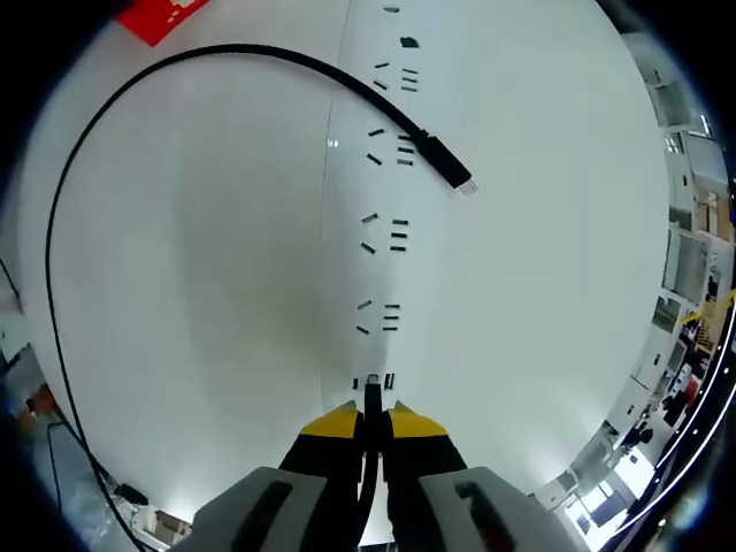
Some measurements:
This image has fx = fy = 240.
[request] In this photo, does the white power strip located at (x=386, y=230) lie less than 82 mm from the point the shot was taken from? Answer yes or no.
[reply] No
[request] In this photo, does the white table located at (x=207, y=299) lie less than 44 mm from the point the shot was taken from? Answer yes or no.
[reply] No
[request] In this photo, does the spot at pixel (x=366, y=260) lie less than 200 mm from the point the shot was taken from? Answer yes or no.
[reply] Yes
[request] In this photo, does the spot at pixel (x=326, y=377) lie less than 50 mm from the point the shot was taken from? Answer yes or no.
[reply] No
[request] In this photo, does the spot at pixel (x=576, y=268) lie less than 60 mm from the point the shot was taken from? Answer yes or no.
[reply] No
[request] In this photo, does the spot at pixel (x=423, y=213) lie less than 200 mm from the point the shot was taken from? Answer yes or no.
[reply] Yes
